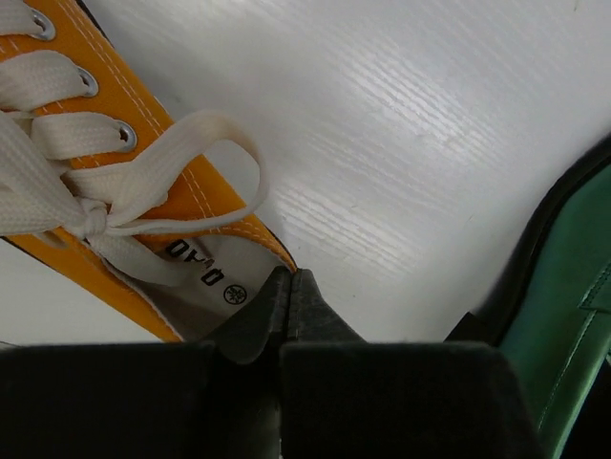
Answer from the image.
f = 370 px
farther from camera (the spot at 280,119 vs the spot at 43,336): The spot at 43,336.
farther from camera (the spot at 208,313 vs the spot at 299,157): The spot at 299,157.
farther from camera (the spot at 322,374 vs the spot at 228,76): The spot at 228,76.
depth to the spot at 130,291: 131 millimetres.
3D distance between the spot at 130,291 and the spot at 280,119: 96 millimetres.
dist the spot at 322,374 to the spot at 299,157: 156 millimetres.
